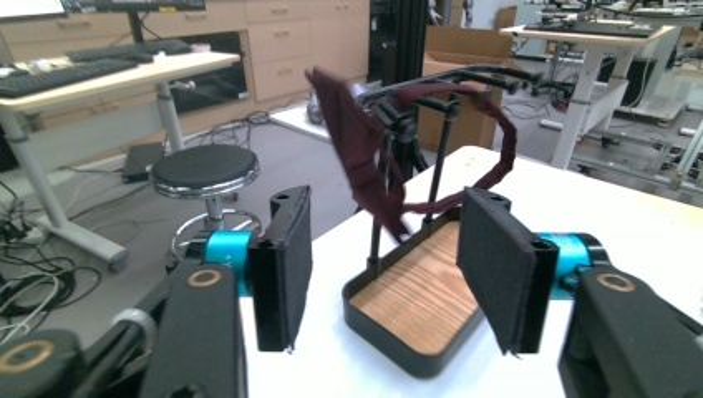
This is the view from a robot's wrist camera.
Estimate the camera's range to the spot at pixel (612, 45). Use a full sentence.
=> The range from the camera to the spot at pixel (612, 45) is 1.53m.
How much larger is the depth of the spot at pixel (360, 24) than that of the spot at pixel (224, 80)? Use a full sentence.
=> The distance from the camera to the spot at pixel (360, 24) exceeds that to the spot at pixel (224, 80) by 0.61m.
Find the depth of the tray at (415, 294). Use a full sentence.
=> Looking through the camera, the tray at (415, 294) is about 0.33m away.
